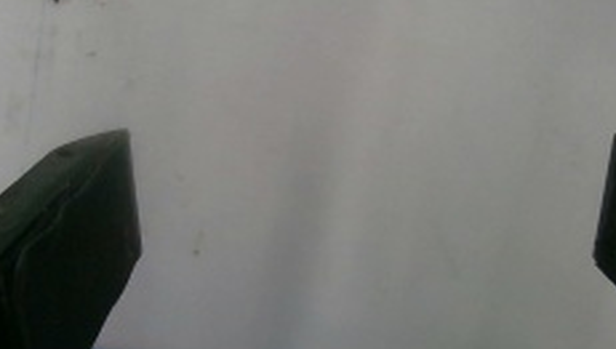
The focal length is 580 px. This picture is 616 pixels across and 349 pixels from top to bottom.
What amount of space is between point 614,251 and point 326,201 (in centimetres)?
15.2

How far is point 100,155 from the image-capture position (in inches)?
3.43

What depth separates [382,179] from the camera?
0.773ft

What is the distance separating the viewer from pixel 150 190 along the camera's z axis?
23.7cm

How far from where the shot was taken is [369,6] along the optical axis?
0.220 meters

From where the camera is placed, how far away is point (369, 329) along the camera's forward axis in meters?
0.250

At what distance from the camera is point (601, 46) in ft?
0.734

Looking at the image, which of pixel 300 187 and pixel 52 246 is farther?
pixel 300 187

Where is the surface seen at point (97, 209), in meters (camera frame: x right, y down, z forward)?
(-0.030, 0.005, 0.084)

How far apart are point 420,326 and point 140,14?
171 mm

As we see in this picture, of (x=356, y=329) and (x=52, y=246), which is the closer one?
(x=52, y=246)

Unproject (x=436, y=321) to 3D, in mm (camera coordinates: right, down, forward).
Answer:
(54, 61, 249)

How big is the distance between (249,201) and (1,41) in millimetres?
117

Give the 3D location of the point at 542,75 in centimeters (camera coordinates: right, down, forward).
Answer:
(9.3, -3.9, 22.6)

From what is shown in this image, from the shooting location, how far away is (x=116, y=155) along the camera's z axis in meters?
0.090

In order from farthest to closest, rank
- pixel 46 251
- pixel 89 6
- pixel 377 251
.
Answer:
1. pixel 377 251
2. pixel 89 6
3. pixel 46 251

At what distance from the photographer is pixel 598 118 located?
9.06 inches

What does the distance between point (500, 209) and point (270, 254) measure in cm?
9.6

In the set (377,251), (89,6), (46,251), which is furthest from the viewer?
(377,251)

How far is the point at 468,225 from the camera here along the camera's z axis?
24.0 centimetres

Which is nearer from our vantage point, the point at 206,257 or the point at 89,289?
the point at 89,289

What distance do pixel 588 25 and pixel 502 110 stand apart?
47 mm

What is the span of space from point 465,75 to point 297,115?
0.224ft
